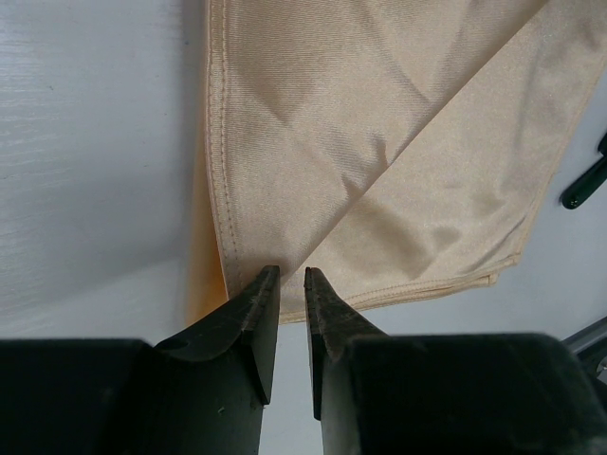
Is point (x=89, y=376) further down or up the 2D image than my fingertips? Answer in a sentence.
Point (x=89, y=376) is further down in the 2D image.
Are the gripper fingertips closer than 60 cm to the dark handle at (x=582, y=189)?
Yes.
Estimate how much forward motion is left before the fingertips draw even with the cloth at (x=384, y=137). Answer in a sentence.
The approach depth from the fingertips to the cloth at (x=384, y=137) is about 63 mm.
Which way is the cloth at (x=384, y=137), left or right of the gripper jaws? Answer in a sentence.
Relative to the end effector, the cloth at (x=384, y=137) falls on the right.
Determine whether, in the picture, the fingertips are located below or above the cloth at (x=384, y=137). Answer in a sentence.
The fingertips appear below the cloth at (x=384, y=137) in the picture.
